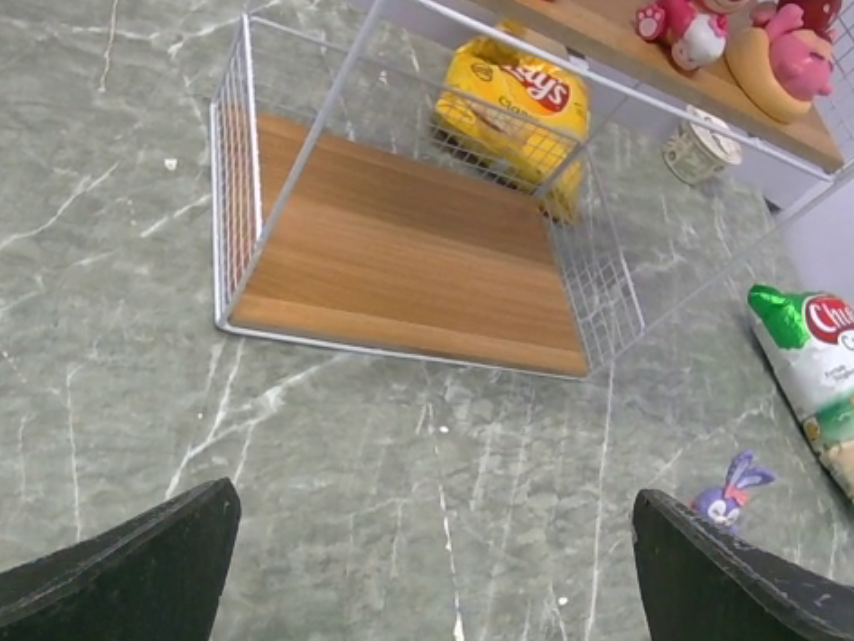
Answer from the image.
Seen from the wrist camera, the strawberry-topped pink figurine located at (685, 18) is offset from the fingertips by 106 mm right.
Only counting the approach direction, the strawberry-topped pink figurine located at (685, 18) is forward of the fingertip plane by 267 mm.
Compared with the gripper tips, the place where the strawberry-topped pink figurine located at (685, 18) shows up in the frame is higher.
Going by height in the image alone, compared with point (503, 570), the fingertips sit higher.
